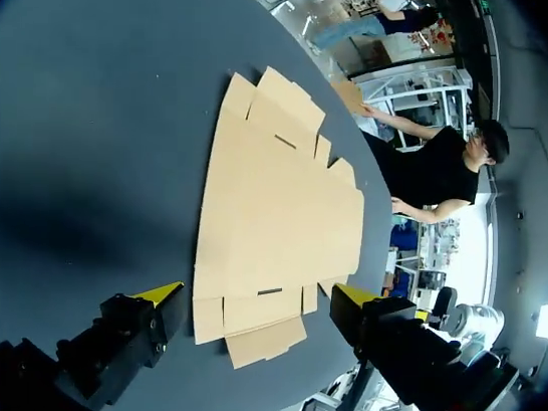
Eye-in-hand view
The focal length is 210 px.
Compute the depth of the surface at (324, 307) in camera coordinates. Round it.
About 35 cm.
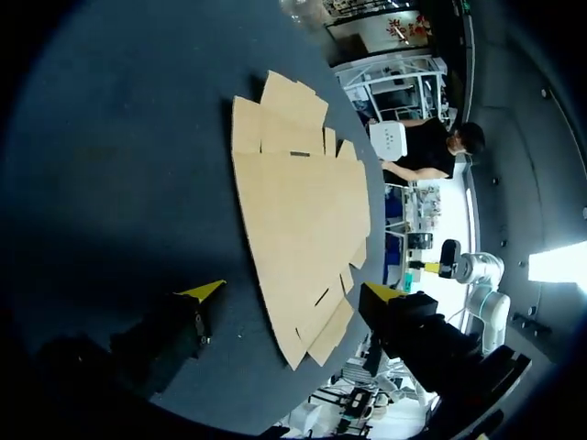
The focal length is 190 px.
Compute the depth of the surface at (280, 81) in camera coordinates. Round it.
About 16 cm.
